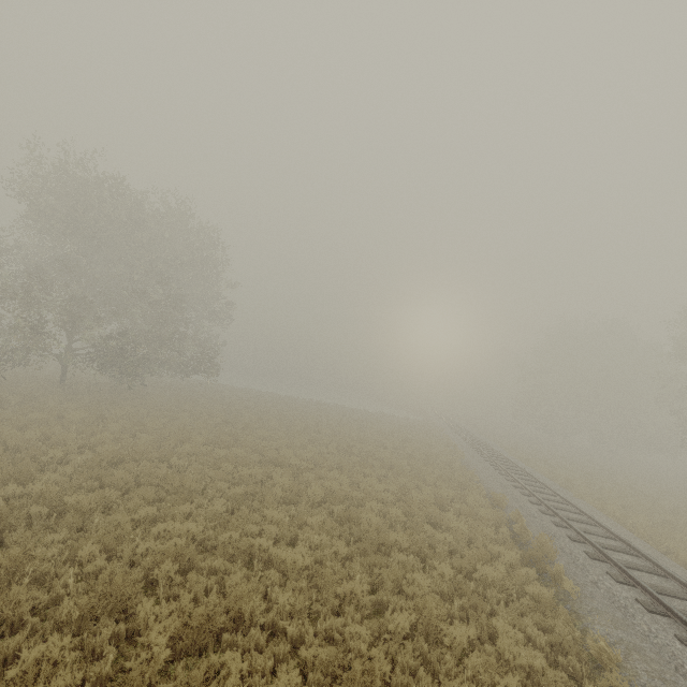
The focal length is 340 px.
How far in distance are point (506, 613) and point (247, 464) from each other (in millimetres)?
9960

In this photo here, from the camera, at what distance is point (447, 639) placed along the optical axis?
20.0 feet

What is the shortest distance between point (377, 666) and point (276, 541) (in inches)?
185

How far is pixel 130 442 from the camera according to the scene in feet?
48.6

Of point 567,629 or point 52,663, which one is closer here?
point 52,663

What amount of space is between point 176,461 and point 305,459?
615cm

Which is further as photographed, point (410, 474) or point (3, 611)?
point (410, 474)

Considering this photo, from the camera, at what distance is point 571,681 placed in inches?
237

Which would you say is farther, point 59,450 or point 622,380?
point 622,380

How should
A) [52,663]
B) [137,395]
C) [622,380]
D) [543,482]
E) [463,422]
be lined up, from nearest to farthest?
[52,663], [543,482], [137,395], [622,380], [463,422]

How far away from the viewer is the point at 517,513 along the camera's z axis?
12.8 metres

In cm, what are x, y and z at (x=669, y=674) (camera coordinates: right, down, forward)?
(589, 599, 621)

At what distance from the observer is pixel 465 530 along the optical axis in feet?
37.3

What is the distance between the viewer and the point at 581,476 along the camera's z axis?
2477 cm

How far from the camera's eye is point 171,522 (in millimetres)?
8125

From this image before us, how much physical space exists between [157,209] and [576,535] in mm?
31432

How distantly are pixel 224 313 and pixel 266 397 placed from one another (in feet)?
37.0

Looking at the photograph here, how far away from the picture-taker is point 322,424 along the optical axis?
2794 cm

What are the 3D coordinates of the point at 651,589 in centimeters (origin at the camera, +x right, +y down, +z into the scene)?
(762, 611, 852)

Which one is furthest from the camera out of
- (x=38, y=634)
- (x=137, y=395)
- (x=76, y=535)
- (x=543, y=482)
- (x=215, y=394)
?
(x=215, y=394)
